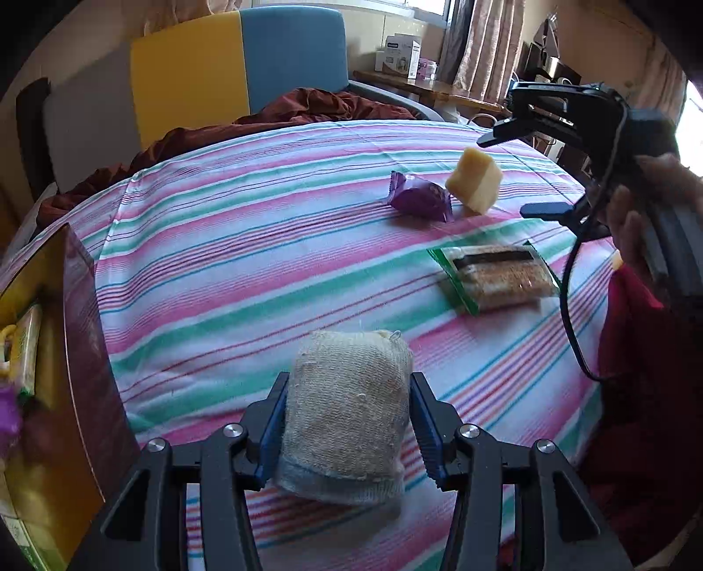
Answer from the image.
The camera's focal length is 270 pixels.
**the striped tablecloth at x=246, y=263 further than 8 cm from cam**
yes

**What's the distance to the green-edged cracker packet at x=497, y=277 from the camera position? (in cm)**
17.1 cm

**farther from camera: the yellow sponge at x=474, y=184 than the rolled beige sock at x=348, y=412?**
yes

